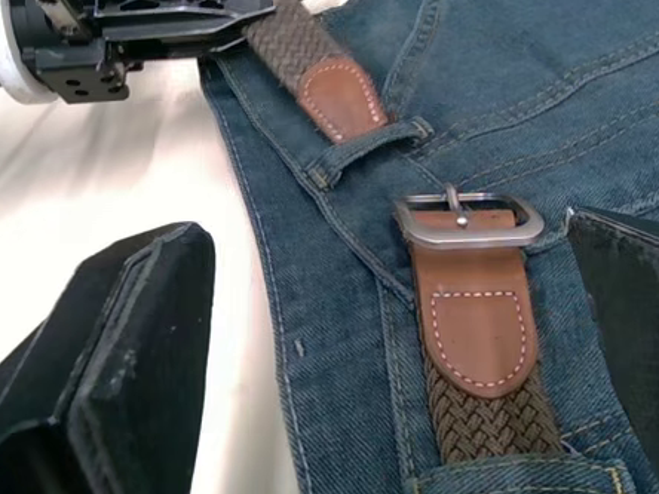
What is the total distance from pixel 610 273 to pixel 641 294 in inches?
0.41

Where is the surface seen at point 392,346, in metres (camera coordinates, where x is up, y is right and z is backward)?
(-0.028, 0.018, -0.167)

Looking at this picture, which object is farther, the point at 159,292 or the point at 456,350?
the point at 456,350

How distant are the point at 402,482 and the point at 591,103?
0.150 meters

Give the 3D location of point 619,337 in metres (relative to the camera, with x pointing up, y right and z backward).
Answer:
(-0.014, 0.044, -0.087)

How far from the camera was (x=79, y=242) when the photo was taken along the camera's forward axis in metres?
0.257

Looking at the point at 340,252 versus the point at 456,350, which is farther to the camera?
the point at 340,252

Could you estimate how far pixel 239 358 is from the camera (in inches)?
7.43

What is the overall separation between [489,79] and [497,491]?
6.56 inches

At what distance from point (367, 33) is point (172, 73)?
0.396ft

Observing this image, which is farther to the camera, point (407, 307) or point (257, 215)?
point (257, 215)

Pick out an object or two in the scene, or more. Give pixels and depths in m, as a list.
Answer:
- braided belt (288,31): 0.249 m
- buckle (468,221): 0.172 m

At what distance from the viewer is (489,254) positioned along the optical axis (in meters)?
0.165

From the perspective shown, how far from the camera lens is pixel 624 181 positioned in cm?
18.0

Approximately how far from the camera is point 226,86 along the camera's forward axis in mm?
278

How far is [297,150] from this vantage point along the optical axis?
0.773 feet

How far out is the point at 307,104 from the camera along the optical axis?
0.239m

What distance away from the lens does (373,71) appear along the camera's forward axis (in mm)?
260
